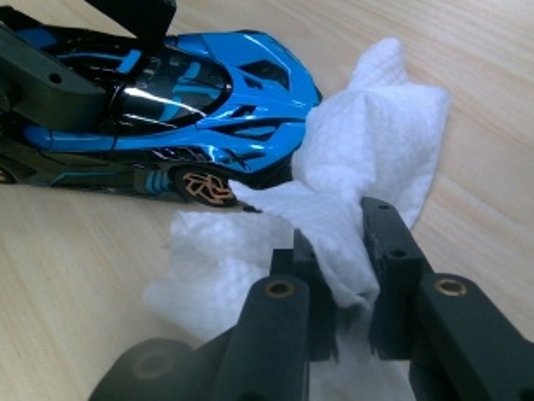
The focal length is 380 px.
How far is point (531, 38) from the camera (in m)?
0.16
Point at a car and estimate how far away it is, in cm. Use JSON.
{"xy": [213, 94], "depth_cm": 12.8}
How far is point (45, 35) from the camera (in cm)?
14.5
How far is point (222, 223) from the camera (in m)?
0.10
